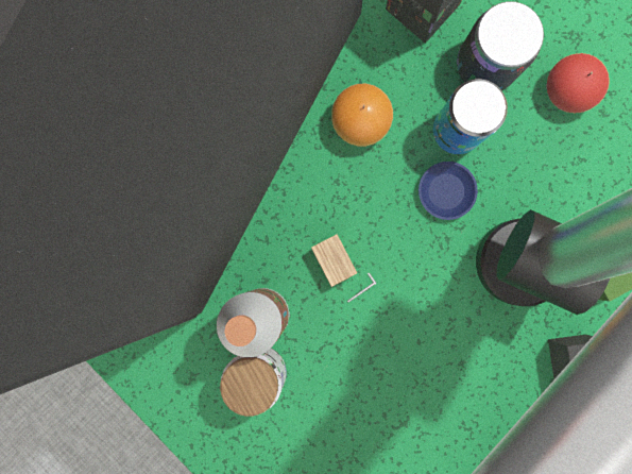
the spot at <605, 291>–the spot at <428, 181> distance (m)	0.257
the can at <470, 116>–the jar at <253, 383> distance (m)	0.392
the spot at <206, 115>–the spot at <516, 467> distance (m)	0.288
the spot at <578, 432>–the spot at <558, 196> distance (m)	0.551
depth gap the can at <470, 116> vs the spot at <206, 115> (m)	0.277
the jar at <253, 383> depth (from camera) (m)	0.710
